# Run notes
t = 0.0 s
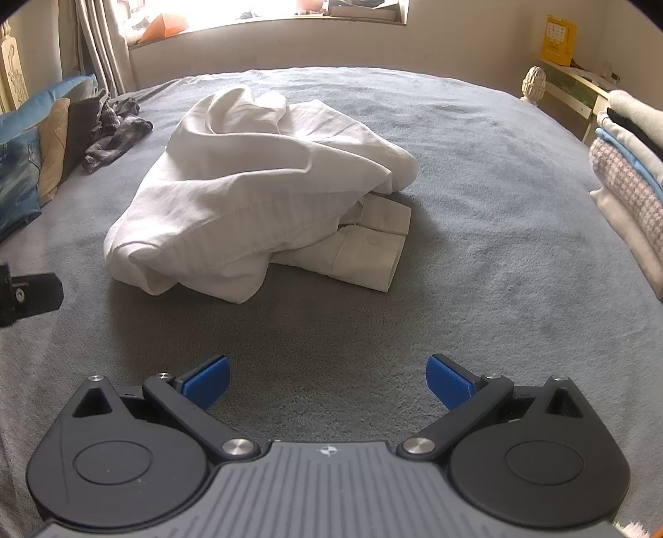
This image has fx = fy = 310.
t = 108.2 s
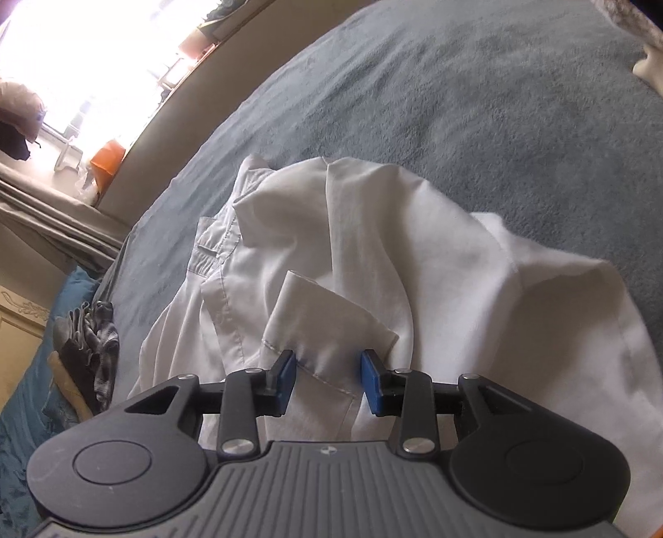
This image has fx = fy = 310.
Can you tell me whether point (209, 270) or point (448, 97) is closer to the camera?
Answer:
point (448, 97)
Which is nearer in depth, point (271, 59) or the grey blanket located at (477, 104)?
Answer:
grey blanket located at (477, 104)
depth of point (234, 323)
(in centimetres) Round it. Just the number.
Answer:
25
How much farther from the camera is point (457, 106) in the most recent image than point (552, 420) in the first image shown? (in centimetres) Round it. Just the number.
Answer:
14
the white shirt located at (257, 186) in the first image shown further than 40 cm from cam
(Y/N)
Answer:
N
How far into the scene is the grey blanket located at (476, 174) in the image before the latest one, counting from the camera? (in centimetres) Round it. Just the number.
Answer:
36
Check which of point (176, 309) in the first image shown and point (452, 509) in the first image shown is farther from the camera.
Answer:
point (176, 309) in the first image shown
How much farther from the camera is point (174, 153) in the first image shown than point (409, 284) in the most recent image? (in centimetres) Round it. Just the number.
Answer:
11
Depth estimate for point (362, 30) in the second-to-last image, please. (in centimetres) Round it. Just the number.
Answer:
106
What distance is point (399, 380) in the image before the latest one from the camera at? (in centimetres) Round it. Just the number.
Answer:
20
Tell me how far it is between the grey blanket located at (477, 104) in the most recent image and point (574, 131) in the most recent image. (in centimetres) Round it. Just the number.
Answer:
8
